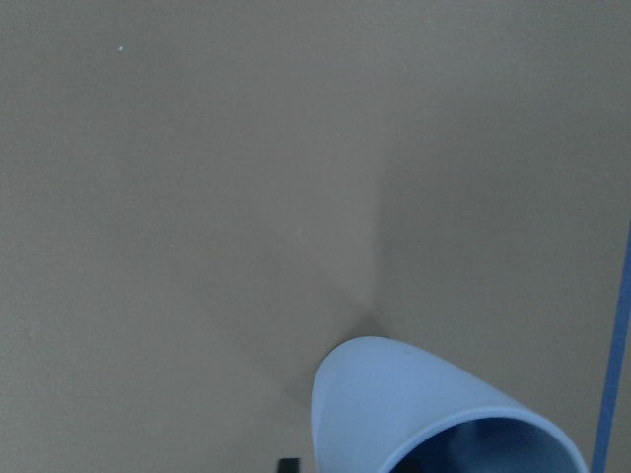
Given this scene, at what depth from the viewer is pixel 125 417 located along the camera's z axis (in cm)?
21.2

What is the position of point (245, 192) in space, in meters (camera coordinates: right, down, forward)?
(-0.033, -0.021, 0.211)

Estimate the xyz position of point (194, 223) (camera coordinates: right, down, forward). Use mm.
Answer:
(-55, -7, 208)

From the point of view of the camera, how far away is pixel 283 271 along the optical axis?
22.0 centimetres

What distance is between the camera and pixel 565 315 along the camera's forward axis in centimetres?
25.7

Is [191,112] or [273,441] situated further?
[273,441]

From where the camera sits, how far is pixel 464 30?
22.4 cm

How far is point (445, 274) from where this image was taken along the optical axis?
238mm

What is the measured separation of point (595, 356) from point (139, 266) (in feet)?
0.833

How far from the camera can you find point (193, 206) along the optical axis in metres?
0.207

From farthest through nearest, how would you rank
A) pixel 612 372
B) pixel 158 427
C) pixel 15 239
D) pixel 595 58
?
pixel 612 372, pixel 595 58, pixel 158 427, pixel 15 239

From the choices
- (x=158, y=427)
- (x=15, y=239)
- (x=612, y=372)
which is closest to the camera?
(x=15, y=239)

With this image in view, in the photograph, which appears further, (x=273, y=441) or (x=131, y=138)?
(x=273, y=441)

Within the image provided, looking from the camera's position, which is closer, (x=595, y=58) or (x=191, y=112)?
(x=191, y=112)

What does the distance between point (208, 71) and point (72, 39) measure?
2.19 inches

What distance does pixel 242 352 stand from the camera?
22.0 centimetres

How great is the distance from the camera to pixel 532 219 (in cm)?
24.5

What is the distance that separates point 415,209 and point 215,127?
0.342 feet

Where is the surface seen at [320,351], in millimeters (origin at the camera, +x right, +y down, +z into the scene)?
(2, 56, 228)

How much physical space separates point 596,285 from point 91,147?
0.271 m

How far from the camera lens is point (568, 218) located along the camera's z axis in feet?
0.821

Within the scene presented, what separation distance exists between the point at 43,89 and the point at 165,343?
0.120 meters

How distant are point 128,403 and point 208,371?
0.126 feet
